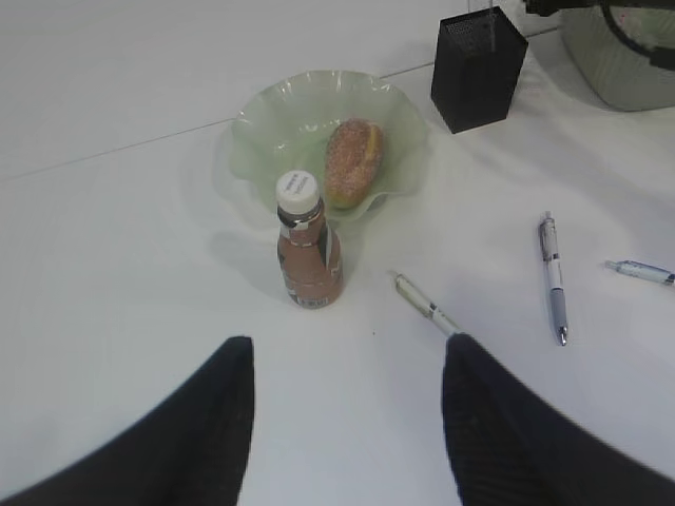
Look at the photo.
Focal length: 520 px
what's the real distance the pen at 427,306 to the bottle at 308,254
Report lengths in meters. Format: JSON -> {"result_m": 0.14}
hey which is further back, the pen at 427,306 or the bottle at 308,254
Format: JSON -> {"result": "pen"}
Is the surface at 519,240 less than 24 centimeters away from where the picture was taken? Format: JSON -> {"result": false}
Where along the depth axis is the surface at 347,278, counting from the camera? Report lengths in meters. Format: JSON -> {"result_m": 0.53}
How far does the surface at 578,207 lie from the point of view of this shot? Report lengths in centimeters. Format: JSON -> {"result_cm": 56}
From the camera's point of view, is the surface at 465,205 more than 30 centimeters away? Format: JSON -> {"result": true}
